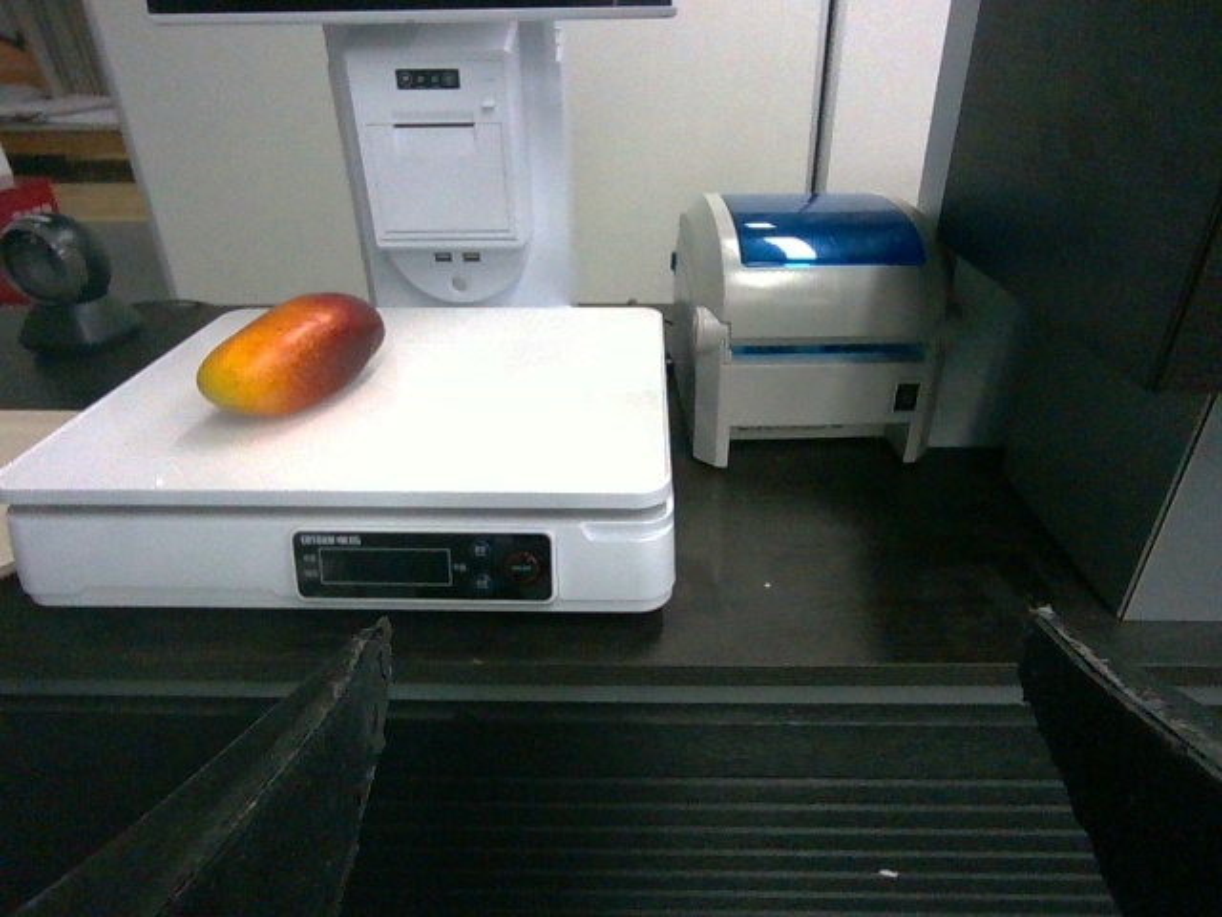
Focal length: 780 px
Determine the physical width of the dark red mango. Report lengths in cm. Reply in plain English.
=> 5.9 cm, roughly.
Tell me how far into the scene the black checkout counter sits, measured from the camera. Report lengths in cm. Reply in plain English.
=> About 46.5 cm.
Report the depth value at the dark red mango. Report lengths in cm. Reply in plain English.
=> Estimated at 42.9 cm.
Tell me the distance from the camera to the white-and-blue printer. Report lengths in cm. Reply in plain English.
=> 51.3 cm from the camera.
